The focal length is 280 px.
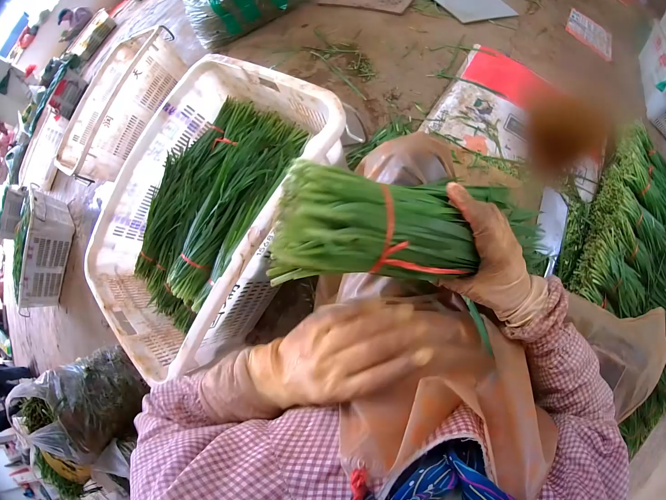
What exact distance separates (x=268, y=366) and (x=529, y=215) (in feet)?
1.31

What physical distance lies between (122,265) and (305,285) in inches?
23.33

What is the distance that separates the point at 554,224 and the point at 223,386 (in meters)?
0.84

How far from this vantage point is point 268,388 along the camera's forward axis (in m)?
0.24

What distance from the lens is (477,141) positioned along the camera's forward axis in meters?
0.68

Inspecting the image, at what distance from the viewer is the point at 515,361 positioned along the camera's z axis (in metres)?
0.20

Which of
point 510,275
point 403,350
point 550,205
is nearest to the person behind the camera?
point 403,350

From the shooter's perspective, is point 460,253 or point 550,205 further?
point 550,205

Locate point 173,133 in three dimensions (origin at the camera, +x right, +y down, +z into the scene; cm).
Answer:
(-42.3, -30.5, 60.3)

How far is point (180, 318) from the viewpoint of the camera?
0.64 metres

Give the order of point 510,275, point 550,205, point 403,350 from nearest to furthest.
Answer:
point 403,350 < point 510,275 < point 550,205

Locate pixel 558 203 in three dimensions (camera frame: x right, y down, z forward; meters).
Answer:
(0.643, -0.138, 0.599)

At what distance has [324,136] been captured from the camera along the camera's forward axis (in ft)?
1.35

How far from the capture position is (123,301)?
0.60m

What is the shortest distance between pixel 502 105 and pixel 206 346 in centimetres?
104.2

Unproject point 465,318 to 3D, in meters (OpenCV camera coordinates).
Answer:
(0.163, 0.084, 0.310)

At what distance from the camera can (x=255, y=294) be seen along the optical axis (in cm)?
61.8

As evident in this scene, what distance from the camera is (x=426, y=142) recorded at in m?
0.32

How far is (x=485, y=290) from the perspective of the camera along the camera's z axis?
0.859 feet

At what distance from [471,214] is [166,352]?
68.6 cm

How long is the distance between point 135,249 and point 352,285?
2.348 feet

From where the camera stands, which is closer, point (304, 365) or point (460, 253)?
point (304, 365)

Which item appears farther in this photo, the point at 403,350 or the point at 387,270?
the point at 387,270
